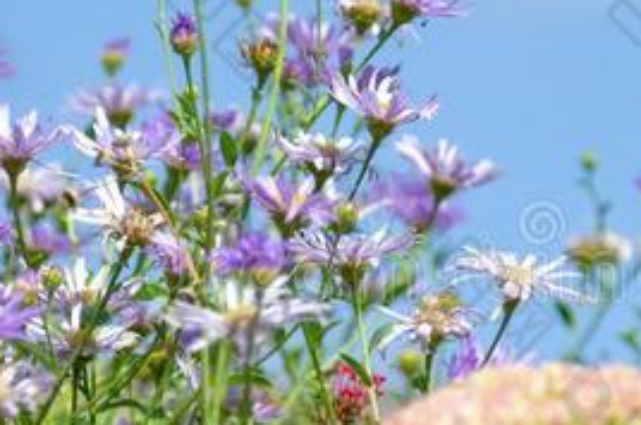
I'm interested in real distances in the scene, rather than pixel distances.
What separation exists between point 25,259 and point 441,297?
0.57 meters

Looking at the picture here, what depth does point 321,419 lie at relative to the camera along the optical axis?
3.15 m

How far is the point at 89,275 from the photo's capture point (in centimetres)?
295

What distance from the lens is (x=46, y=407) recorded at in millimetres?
2694

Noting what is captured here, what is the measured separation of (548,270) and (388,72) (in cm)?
40

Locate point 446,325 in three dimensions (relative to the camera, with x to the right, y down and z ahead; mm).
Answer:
(169, 153, 2816)

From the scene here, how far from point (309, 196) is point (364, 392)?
0.45 meters

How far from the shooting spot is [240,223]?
283 cm

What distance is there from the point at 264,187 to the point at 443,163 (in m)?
0.24

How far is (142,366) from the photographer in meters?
2.85

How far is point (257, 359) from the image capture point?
282 cm

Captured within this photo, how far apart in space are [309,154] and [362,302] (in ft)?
0.68

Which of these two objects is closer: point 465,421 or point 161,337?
point 465,421

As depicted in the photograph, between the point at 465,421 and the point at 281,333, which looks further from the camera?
the point at 281,333

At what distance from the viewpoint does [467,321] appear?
2875 millimetres

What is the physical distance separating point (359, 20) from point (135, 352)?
564 millimetres

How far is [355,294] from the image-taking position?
267 cm

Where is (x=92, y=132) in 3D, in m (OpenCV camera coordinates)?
(-0.33, -0.12, 3.05)

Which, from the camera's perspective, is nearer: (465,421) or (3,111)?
(465,421)

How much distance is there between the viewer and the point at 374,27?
2.86 m

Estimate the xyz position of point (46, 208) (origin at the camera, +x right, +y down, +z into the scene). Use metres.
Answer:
(-0.48, -0.01, 3.75)
